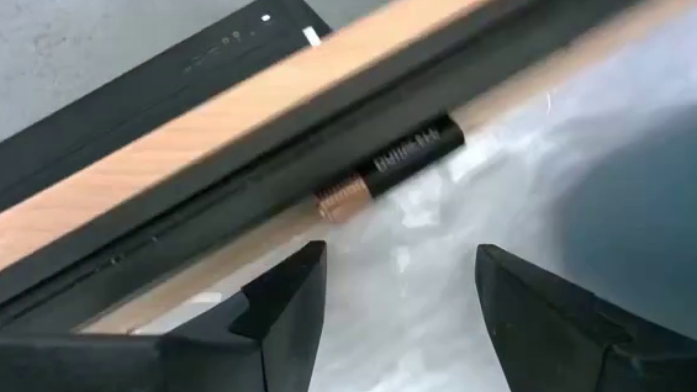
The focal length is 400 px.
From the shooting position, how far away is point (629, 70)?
0.11 m

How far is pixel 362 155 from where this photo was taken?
0.09 metres

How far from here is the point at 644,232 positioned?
10.7 centimetres

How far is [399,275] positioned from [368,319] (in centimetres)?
1.4

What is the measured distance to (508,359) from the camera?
0.09m

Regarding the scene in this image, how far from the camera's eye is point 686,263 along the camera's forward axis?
4.09 inches

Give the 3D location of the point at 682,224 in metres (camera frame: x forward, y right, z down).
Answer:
(0.106, 0.090, 0.008)

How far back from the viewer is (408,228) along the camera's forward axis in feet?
0.35

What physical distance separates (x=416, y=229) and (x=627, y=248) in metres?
0.06

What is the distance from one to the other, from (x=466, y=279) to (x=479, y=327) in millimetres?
13

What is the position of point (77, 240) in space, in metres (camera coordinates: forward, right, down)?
(0.071, -0.049, 0.008)

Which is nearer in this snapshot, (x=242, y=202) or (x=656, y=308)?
(x=242, y=202)

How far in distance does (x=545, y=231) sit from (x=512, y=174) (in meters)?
0.02

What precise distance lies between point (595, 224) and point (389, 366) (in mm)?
67

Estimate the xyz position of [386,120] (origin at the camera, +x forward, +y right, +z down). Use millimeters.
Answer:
(86, 8, -16)

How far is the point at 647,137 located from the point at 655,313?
0.05 metres

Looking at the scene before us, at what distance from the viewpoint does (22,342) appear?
0.04 m

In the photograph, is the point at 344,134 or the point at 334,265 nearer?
the point at 344,134

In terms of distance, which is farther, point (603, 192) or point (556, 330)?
point (603, 192)

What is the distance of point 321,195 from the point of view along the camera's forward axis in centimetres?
9.0

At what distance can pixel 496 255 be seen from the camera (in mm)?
93
